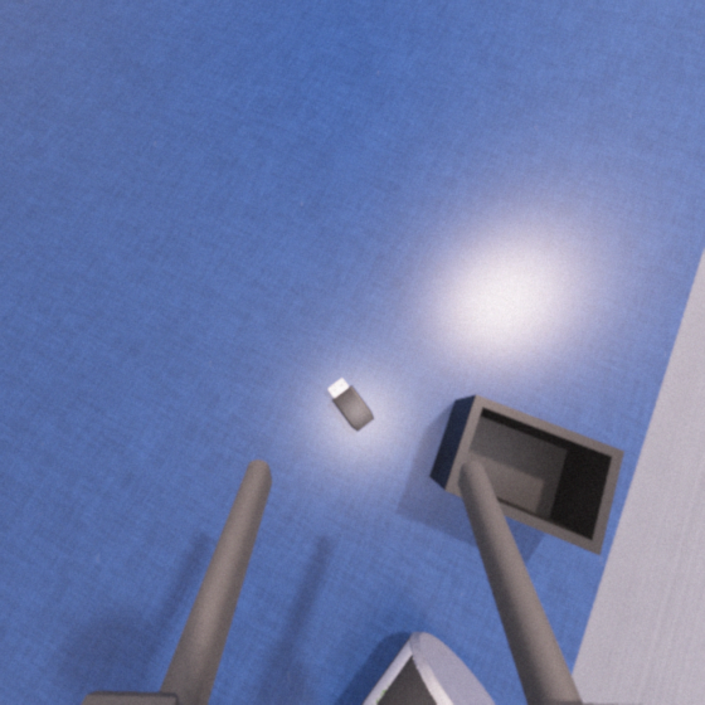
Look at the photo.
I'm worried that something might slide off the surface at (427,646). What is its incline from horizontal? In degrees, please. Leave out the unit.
90

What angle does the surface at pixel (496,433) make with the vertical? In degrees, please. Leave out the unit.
90

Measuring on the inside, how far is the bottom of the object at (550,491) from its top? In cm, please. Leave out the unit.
4.7

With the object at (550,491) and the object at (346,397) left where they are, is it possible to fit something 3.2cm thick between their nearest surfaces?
Yes.

